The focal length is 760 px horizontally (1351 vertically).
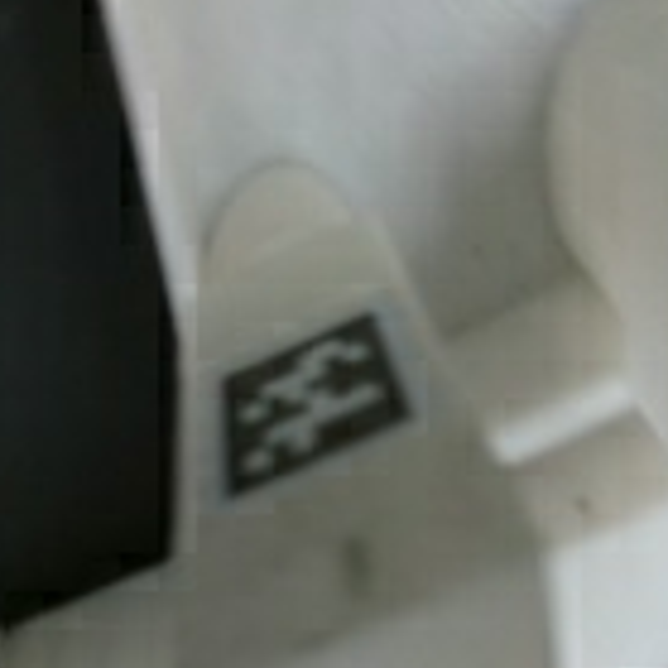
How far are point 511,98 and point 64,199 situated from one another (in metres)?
0.085

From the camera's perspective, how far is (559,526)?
5.40 inches

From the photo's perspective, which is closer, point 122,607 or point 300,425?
point 300,425

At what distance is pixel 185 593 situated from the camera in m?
0.072

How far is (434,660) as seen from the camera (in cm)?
6.4

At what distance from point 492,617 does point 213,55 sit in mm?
90

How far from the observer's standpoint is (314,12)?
0.138 m

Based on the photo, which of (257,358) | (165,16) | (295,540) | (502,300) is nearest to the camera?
(295,540)

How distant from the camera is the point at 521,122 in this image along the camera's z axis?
14.9cm

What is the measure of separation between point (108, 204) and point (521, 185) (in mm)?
79

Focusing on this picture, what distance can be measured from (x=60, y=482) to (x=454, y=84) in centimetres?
8.9

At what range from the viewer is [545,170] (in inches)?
5.96

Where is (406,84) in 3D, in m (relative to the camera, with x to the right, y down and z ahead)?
(0.013, -0.026, 0.144)

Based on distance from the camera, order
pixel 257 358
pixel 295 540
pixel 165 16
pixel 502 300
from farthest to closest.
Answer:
pixel 502 300
pixel 165 16
pixel 257 358
pixel 295 540

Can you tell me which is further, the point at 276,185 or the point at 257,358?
the point at 276,185

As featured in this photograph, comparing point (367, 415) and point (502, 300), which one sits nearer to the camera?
point (367, 415)

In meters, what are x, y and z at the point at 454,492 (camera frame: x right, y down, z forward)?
(0.011, 0.008, 0.072)

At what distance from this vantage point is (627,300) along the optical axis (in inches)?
5.12

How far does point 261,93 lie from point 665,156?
0.067m

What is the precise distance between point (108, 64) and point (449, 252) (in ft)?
0.223

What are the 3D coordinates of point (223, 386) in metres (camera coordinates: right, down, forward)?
(-0.014, 0.004, 0.098)

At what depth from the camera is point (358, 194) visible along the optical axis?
14.6cm

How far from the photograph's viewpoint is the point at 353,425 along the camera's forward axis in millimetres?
84
